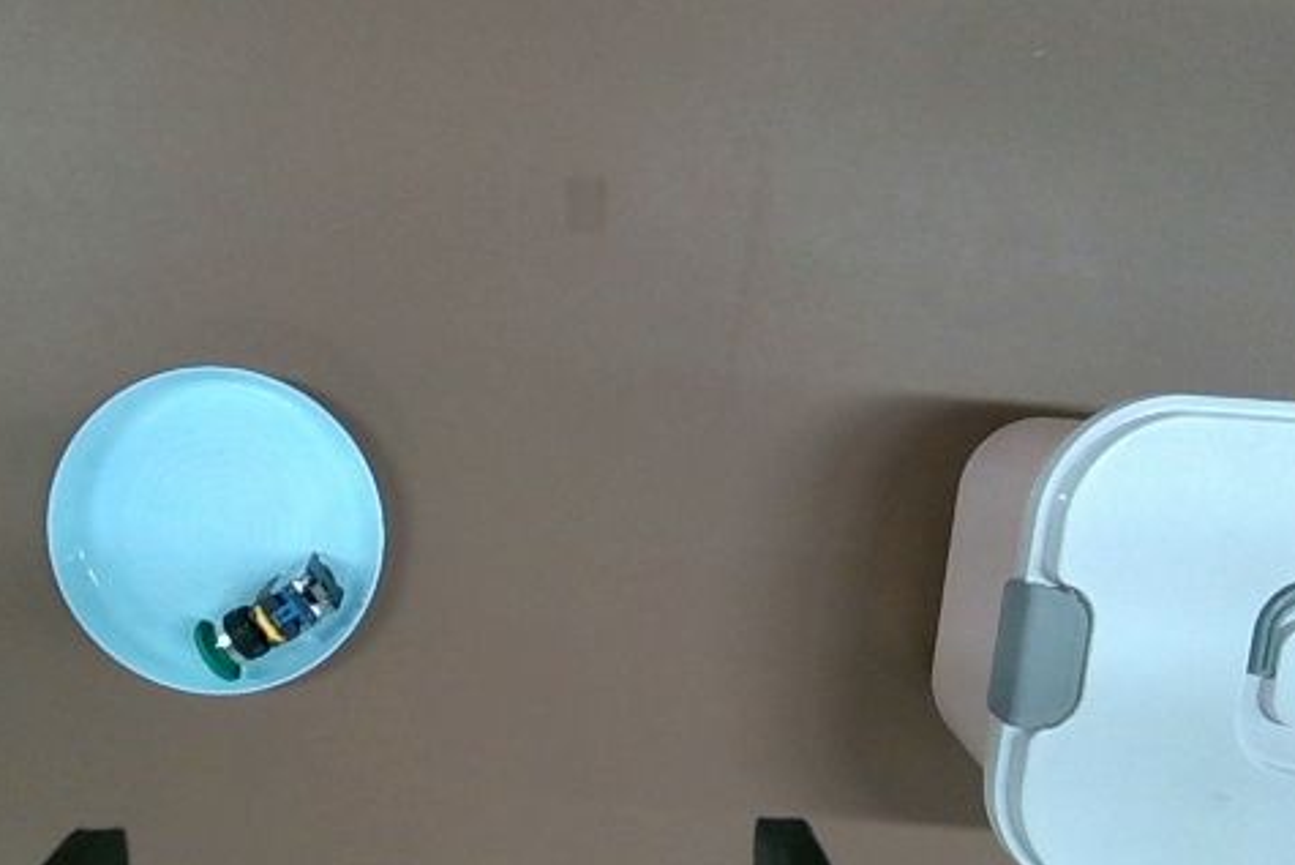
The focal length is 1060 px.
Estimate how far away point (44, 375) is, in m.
0.585
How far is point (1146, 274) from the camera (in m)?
0.590
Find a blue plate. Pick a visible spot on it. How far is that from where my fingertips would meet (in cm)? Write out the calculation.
Where the fingertips would meet: pixel (449, 845), depth ≈ 16.4 cm
Blue plate: pixel (200, 487), depth ≈ 59.3 cm
Forward = object depth − fingertip depth = 59.3 − 16.4 = 42.9 cm
Right of the fingertips ≈ -16.7 cm
Down from the fingertips ≈ -3.9 cm
Total distance = √(forward² + right² + down²) = √(42.9² + (-16.7)² + (-3.9)²) = 46.2 cm
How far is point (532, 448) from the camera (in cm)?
59.6
